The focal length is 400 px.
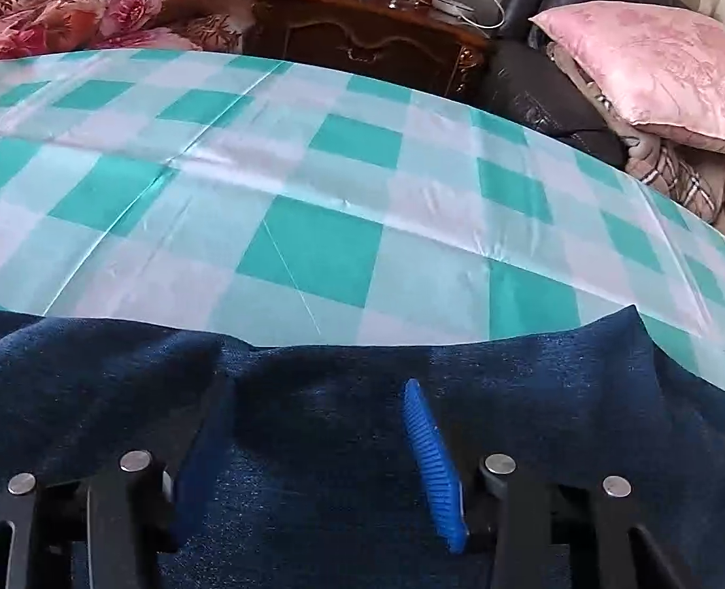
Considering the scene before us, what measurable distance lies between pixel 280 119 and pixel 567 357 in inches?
9.11

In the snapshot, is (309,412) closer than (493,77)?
Yes

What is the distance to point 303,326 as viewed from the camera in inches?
6.21

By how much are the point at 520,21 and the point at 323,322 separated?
1.066 metres

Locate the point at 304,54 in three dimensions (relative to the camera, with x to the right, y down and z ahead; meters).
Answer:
(-0.127, -0.565, 0.826)

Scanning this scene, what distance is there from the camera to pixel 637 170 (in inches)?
20.14

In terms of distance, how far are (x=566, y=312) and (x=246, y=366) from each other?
16.6cm

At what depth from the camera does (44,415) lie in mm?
93

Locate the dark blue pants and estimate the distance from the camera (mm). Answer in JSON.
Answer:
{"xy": [325, 507], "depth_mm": 108}

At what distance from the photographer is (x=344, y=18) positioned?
763 mm

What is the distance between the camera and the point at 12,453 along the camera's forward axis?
3.27 inches

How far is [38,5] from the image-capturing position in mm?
525

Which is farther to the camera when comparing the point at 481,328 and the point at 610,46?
the point at 610,46

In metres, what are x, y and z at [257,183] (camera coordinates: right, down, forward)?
(-0.056, -0.060, 0.207)

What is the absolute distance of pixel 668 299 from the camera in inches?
9.37

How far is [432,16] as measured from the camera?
2.631ft

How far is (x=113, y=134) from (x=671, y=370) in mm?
354
